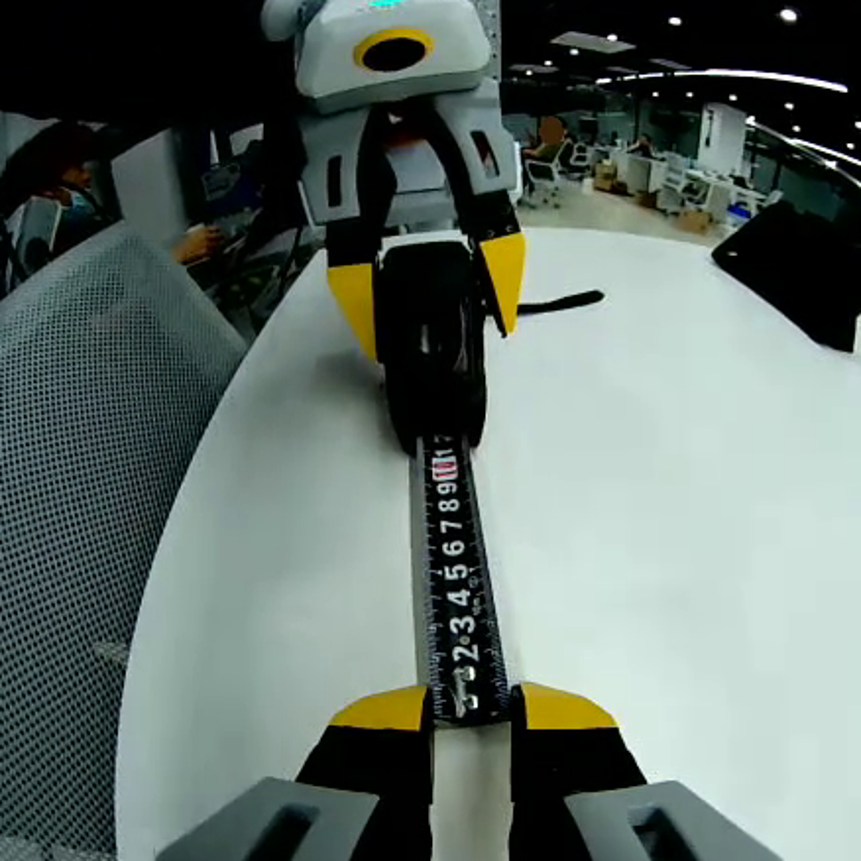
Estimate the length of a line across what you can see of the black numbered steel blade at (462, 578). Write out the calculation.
True span ≈ 2.5 cm
Edges: (419, 586), (489, 574)
Span in the image = √((489 − 419)² + (586 − 574)²) = 71 px
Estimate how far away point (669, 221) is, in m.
3.172
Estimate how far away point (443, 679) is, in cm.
11.5
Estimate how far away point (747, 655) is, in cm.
12.3
